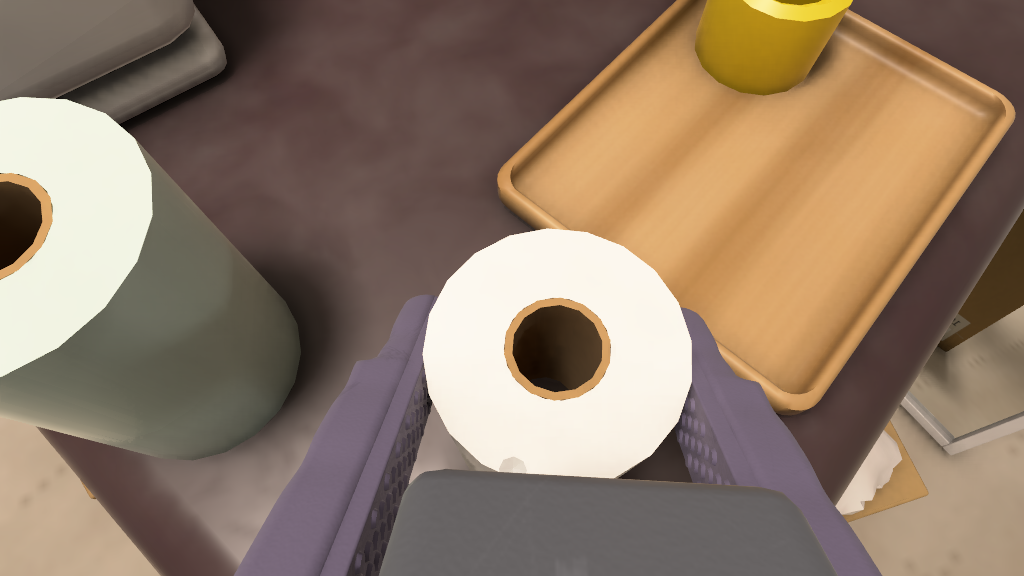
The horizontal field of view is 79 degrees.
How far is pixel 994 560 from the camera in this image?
2.442 feet

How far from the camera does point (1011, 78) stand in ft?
0.89

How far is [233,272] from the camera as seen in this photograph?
17.3 cm

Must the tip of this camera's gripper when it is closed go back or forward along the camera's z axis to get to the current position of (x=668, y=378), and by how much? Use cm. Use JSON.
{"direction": "back", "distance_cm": 4.2}

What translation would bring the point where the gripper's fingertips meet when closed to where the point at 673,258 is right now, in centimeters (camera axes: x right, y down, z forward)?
(5.0, -2.2, 6.5)

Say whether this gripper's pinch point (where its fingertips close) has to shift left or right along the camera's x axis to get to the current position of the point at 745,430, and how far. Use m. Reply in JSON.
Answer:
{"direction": "right", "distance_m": 0.031}

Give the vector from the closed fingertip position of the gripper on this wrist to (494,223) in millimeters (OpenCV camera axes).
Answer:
(-17, -37, 77)

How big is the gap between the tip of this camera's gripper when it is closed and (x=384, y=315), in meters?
0.09

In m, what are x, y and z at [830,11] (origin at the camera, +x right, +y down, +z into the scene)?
(0.117, -0.101, 0.226)

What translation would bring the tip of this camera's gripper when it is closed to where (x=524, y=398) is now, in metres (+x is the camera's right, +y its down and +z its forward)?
(-0.008, 0.011, -0.044)

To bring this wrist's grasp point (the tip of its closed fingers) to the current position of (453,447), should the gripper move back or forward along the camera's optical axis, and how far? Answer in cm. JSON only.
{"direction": "forward", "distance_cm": 4.3}

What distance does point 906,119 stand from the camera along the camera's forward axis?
25.8cm

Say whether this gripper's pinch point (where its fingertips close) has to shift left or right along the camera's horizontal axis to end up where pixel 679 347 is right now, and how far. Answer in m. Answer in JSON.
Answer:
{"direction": "right", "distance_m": 0.024}

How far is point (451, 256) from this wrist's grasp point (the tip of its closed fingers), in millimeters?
82

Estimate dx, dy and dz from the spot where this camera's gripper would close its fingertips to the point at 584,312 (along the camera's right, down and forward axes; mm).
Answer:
(5, -6, -37)

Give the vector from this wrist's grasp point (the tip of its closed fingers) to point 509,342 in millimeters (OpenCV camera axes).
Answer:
(-11, 0, -39)

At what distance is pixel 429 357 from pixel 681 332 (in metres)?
0.05

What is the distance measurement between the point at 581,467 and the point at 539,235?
0.05m

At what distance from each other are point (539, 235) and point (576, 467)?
0.05m

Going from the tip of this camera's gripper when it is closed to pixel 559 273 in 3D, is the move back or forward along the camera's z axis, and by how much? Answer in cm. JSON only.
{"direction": "back", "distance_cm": 3.3}
